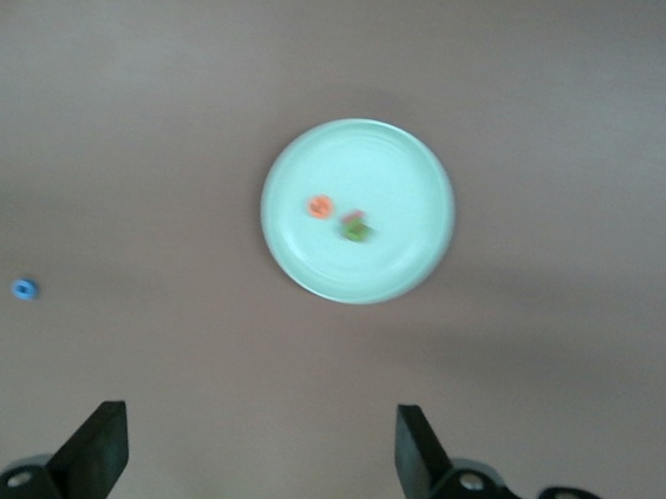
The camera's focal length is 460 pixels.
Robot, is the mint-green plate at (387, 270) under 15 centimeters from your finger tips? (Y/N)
N
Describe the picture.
A robot's dark gripper fingers show at the bottom edge of a view of a plain grey-brown surface with a round mint-green plate holding a few small colourful pieces, and a small blue ring-like piece off to the left.
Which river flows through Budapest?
The Danube
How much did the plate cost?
Can't tell from the photo
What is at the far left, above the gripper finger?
A small blue ring-like piece
